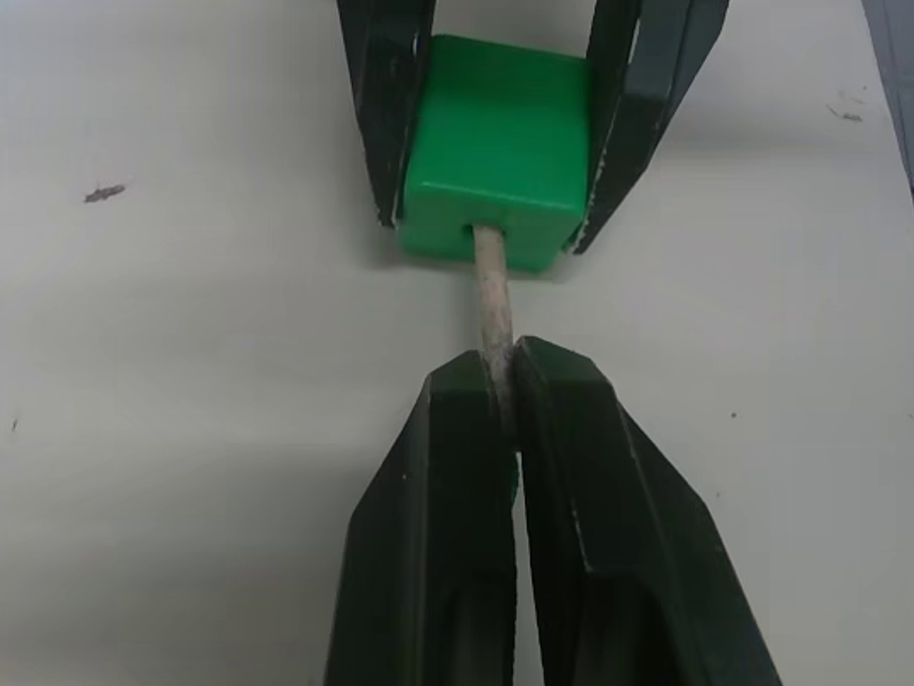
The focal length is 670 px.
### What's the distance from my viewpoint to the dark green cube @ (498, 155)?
Around 10.5 cm.

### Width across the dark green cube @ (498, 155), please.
Maybe 2.8 cm.

